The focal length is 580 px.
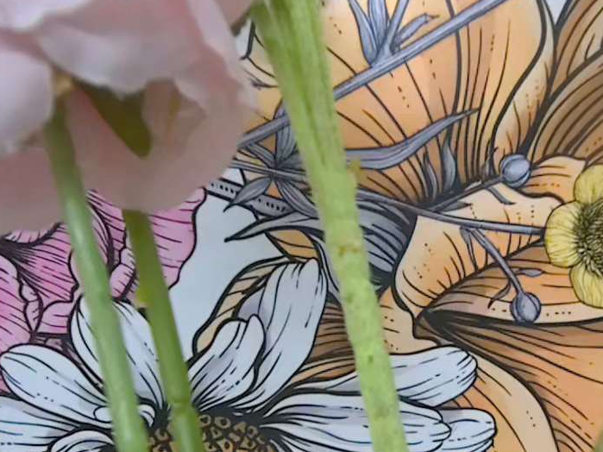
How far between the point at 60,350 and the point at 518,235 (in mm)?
241

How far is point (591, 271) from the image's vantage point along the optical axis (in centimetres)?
27.4

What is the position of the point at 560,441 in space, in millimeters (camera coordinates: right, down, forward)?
(140, 109, 282)

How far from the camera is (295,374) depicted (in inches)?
11.95

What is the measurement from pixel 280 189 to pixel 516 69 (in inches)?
4.90

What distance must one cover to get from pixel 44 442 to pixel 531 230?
27.8 centimetres

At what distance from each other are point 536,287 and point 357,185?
0.335 feet

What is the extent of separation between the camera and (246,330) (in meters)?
0.306

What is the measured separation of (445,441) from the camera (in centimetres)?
29.3

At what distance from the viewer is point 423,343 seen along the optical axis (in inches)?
11.44

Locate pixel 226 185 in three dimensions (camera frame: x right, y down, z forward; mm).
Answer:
(-34, -15, 302)

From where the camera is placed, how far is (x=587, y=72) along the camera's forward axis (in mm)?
269

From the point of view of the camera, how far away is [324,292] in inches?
11.73

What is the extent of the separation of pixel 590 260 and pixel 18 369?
0.300m

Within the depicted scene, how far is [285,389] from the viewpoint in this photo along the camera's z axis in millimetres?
305

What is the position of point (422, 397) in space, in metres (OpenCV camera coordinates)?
(0.064, 0.086, 0.293)

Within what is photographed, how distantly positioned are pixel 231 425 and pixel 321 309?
0.078 m

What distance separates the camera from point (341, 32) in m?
0.287
